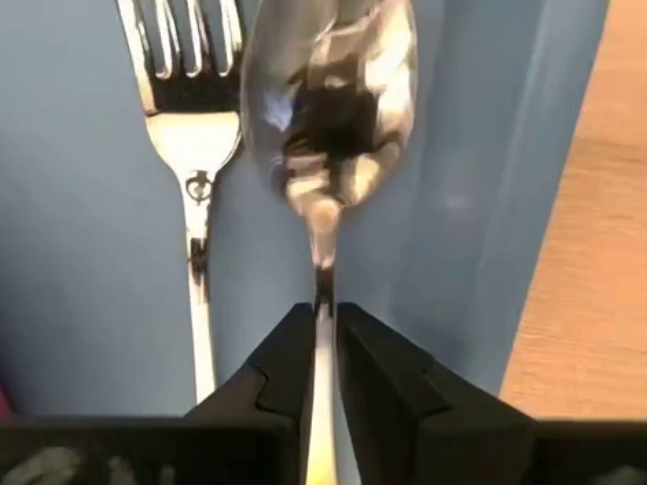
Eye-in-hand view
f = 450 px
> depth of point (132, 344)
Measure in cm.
12.0 cm
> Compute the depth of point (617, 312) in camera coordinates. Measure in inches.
4.4 in
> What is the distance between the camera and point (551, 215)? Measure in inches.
4.2 in
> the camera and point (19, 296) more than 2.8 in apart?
yes
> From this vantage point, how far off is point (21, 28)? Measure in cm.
9.7 cm
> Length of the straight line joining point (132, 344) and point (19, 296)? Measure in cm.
3.4 cm
